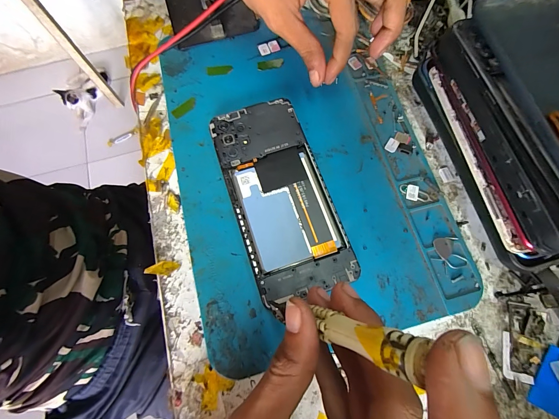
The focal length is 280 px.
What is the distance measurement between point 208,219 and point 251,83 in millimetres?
133

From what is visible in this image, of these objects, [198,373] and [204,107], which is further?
[204,107]

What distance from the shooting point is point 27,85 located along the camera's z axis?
55.41 inches

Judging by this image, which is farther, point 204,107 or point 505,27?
point 204,107

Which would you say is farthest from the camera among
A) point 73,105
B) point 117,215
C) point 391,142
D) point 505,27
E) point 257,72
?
point 73,105

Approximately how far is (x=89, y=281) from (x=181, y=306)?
0.202 meters

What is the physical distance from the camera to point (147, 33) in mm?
274

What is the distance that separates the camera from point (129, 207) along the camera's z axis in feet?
1.514

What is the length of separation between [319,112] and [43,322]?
35.5 cm

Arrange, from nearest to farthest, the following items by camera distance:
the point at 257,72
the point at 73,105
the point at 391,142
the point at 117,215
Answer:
the point at 391,142, the point at 257,72, the point at 117,215, the point at 73,105

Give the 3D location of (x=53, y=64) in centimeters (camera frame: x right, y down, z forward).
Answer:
(-111.9, -72.1, 140.8)

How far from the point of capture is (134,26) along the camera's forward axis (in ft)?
0.913

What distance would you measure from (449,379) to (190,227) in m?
0.187

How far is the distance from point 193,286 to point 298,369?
0.375 feet

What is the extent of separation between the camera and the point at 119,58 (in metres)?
1.394

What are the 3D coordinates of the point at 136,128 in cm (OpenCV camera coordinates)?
(-65.4, -36.9, 129.7)

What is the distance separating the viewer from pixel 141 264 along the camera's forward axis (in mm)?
395

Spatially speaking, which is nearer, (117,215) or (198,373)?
(198,373)

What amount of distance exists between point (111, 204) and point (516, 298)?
0.499 meters

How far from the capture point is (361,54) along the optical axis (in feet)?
0.869

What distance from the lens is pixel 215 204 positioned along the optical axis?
221 mm

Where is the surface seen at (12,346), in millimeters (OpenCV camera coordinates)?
(-262, 135, 280)

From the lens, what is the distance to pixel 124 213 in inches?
17.46
